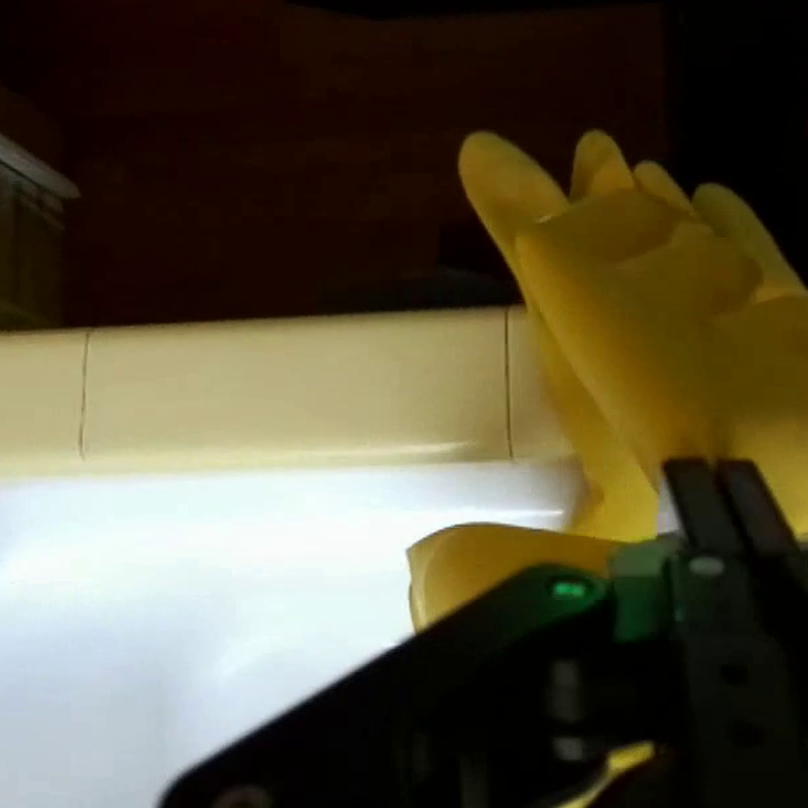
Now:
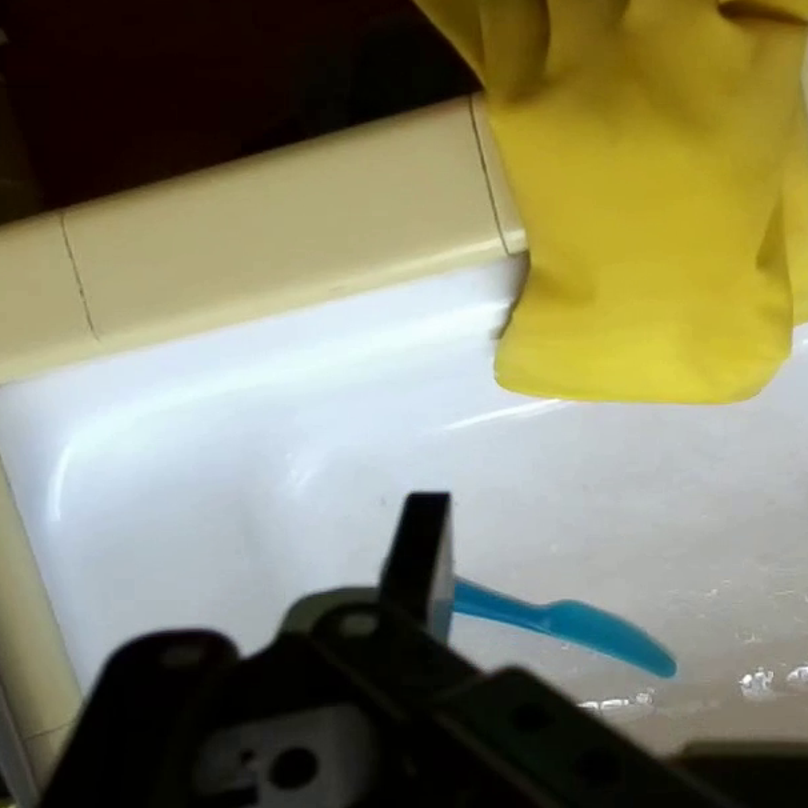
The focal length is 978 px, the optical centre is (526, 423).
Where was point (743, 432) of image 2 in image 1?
hidden
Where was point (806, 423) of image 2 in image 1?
hidden
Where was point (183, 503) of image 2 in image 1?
[102, 661]
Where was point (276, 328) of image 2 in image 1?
[261, 488]
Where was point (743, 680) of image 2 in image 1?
out of view
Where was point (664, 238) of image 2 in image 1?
hidden
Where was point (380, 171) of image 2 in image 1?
[406, 357]
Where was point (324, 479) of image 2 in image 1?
[253, 675]
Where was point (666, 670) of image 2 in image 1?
out of view
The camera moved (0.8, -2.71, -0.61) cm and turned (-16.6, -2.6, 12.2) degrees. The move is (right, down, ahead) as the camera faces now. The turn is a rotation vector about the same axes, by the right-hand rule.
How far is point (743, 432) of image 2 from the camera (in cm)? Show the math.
In image 1: hidden, so can't triangulate
Depth ≈ 51.8 cm
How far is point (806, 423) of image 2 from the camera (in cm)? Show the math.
In image 1: hidden, so can't triangulate
Depth ≈ 51.2 cm
